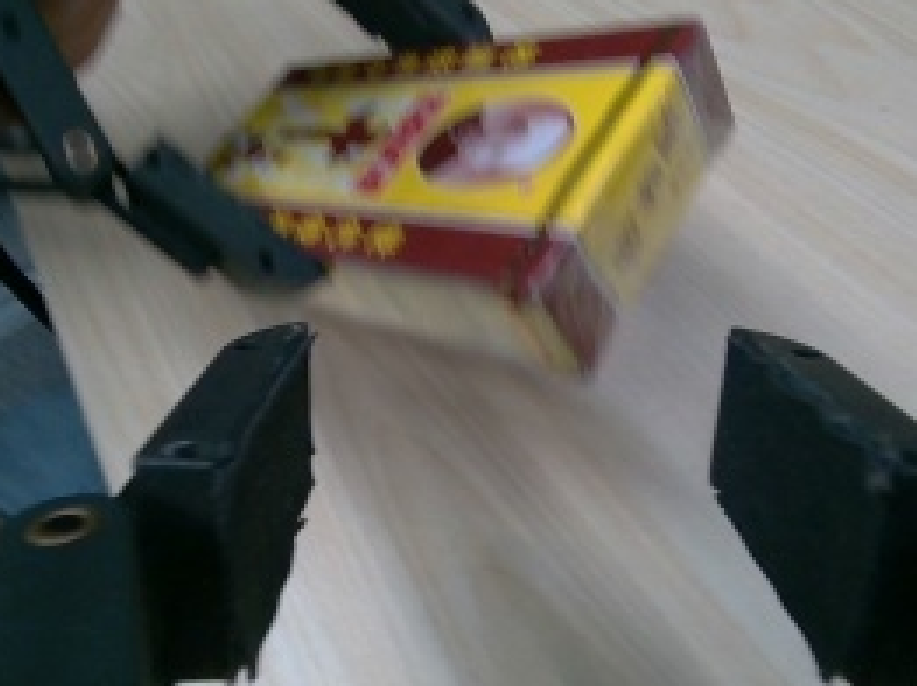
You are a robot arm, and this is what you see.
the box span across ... 7.5 centimetres.
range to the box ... 12.7 centimetres.
